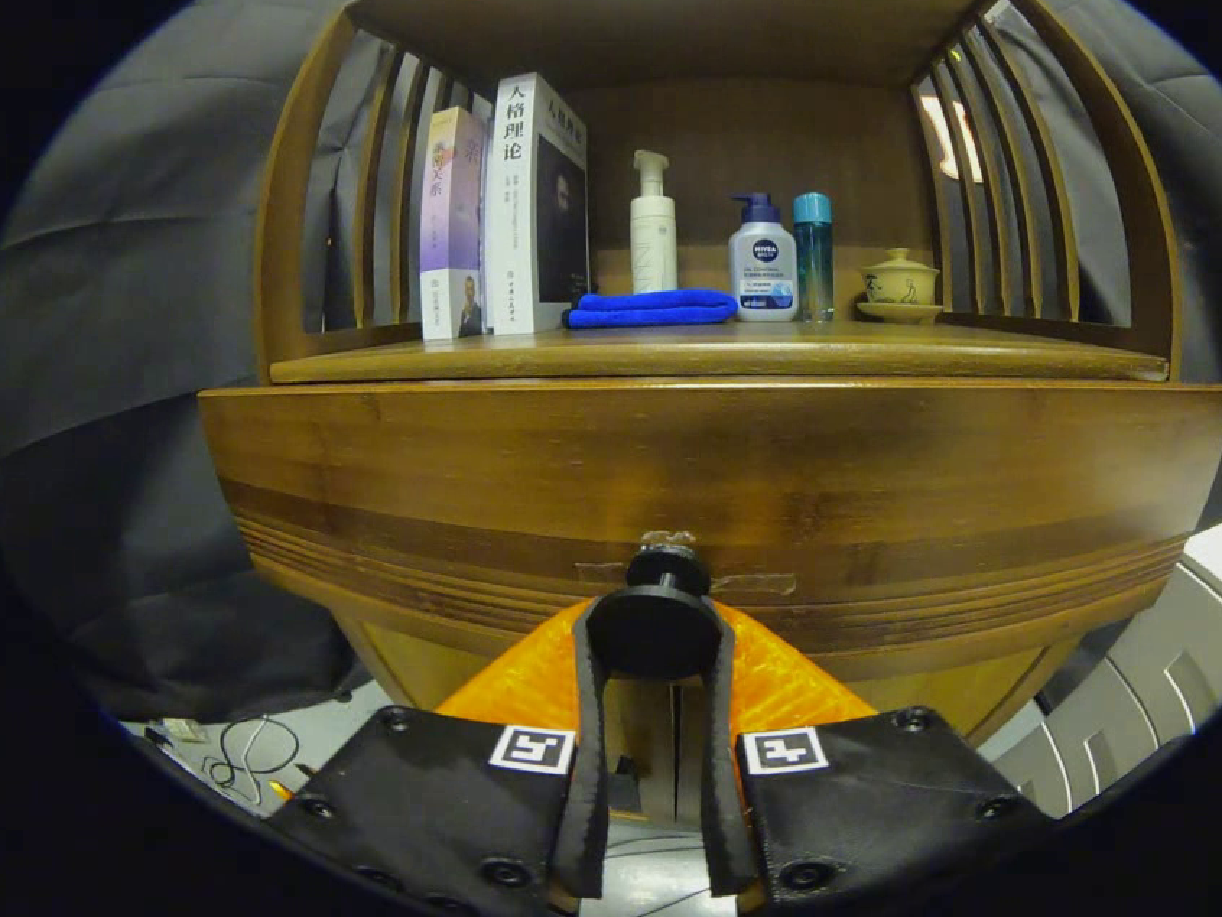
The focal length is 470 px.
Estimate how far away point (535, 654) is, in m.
0.108
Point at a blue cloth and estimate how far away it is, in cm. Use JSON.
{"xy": [688, 303], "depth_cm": 36.5}
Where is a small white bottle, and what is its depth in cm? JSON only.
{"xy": [764, 279], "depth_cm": 39.1}
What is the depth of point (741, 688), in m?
0.094
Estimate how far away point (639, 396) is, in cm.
16.4
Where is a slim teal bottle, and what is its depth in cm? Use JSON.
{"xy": [809, 207], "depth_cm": 37.5}
